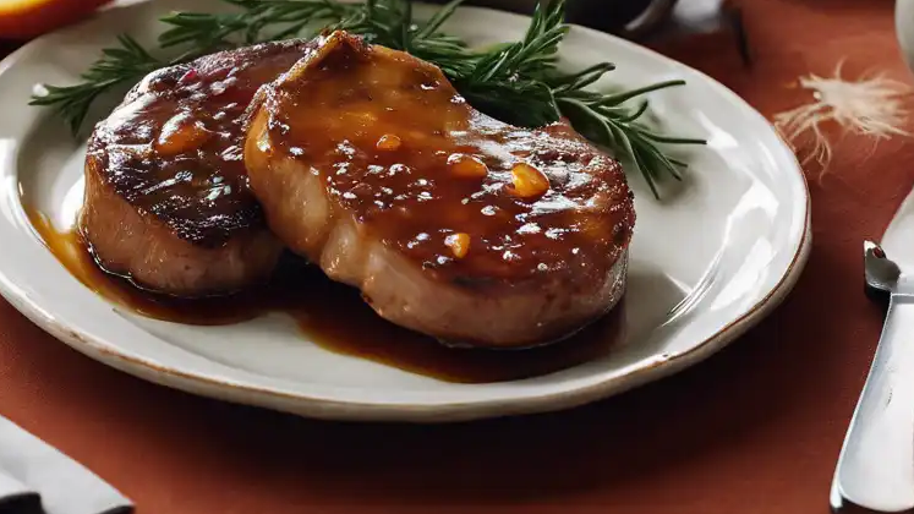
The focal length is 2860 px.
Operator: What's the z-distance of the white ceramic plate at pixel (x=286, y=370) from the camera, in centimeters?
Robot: Approximately 76.7 cm.
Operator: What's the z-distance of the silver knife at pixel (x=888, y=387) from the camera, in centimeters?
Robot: Approximately 76.1 cm.
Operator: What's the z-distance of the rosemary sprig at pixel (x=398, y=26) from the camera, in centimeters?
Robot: Approximately 88.9 cm.
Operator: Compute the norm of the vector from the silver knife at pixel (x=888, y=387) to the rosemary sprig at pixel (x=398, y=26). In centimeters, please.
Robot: roughly 20.7 cm
